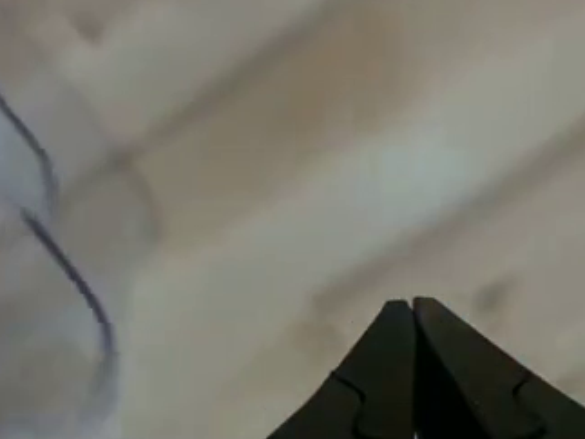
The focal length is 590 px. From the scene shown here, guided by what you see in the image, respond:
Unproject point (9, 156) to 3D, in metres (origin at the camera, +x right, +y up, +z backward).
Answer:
(-0.108, 0.024, -0.238)

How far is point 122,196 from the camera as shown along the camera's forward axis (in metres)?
0.244

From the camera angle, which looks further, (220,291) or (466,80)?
(220,291)

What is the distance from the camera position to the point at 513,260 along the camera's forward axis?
0.254 metres

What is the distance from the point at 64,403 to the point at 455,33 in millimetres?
230

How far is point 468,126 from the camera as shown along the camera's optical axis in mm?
236

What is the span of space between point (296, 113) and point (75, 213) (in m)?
0.097

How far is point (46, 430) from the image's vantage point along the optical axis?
0.902 ft

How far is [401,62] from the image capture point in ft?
0.751

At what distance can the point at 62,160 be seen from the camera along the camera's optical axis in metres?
0.239

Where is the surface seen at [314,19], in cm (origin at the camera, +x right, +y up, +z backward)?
(0.9, 7.6, -22.4)

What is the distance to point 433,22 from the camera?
0.225 meters

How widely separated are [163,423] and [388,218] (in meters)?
0.139

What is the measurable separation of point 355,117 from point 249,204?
0.056m

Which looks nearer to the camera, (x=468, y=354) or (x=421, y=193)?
(x=468, y=354)

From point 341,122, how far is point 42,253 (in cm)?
13.2

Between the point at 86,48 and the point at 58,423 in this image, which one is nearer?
the point at 86,48

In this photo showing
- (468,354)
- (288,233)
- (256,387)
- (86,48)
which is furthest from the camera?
(256,387)

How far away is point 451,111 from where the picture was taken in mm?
235

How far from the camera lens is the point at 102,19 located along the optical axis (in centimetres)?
22.4

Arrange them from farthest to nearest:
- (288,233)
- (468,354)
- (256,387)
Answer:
(256,387), (288,233), (468,354)

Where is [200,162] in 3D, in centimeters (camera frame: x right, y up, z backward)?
(-3.6, 2.3, -24.0)

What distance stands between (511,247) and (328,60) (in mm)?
114
